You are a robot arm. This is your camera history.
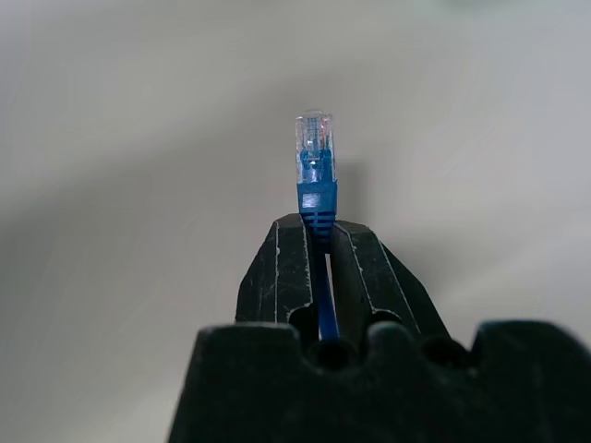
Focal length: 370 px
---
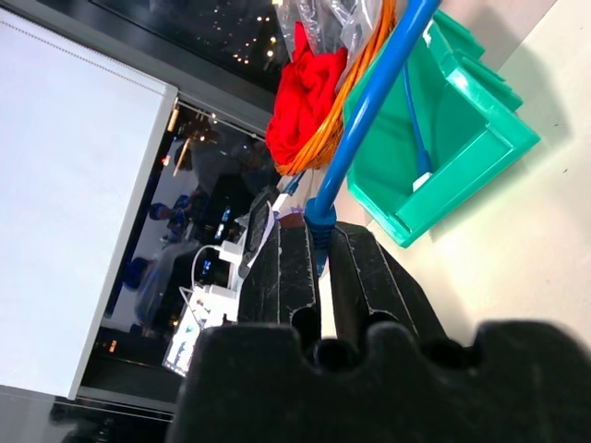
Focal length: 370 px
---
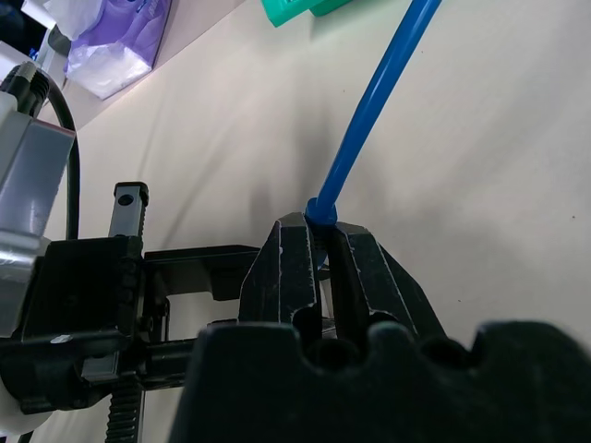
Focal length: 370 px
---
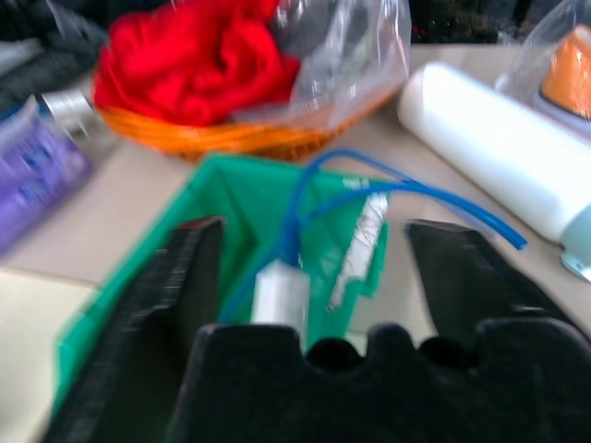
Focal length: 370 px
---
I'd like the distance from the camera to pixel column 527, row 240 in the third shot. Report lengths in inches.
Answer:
4.4
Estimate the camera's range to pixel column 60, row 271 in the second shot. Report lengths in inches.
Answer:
40.7
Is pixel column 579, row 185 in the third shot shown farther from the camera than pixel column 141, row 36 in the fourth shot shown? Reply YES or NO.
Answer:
NO
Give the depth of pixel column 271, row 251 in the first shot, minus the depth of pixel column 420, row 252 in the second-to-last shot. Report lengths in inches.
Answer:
-2.0
